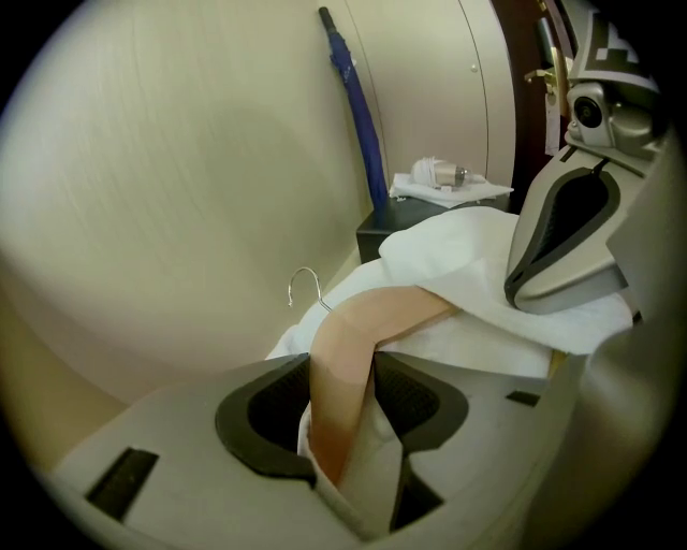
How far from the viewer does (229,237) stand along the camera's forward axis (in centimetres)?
23.2

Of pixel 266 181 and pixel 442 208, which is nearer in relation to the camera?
pixel 266 181

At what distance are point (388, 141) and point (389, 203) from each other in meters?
0.312

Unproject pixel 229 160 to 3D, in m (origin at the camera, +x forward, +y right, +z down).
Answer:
(0.197, -0.179, -0.181)

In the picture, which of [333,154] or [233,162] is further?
[333,154]

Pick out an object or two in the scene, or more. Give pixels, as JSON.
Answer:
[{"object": "tan wooden hanger", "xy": [356, 322]}, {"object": "thin metal hook", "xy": [318, 286]}]

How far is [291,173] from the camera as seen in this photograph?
11.86 inches

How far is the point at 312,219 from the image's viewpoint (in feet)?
1.245

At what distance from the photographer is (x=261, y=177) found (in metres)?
0.252

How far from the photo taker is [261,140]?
228 millimetres

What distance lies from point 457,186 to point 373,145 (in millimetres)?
285

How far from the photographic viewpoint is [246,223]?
9.89 inches

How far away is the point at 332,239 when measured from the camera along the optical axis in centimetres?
45.2

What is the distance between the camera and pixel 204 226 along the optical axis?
195mm

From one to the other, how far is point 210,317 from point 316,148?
424 mm

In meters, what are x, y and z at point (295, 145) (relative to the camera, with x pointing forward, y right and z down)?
(0.290, -0.099, -0.277)

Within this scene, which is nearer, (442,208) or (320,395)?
(320,395)

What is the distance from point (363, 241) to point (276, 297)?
22.2 centimetres
